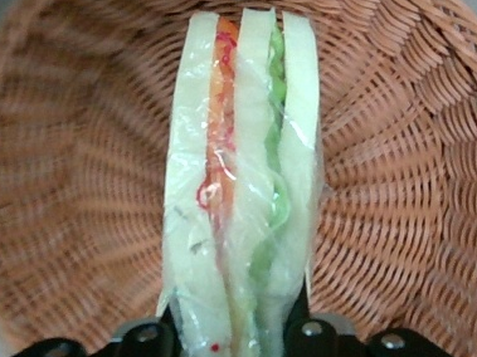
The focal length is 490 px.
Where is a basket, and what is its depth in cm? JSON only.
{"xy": [431, 166], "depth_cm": 26.2}
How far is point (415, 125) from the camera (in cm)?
26.0
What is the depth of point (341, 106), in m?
0.258
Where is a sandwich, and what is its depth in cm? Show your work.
Pixel: (239, 204)
Edge pixels: (164, 214), (313, 224)
Apparent span = sqrt((313 - 164)^2 + (224 - 214)^2) = 149 px
Real span ≈ 4.1 cm
Distance from the camera = focal length * real span / apparent span = 490 * 4.1 / 149 = 13.5 cm
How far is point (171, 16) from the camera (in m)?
0.262
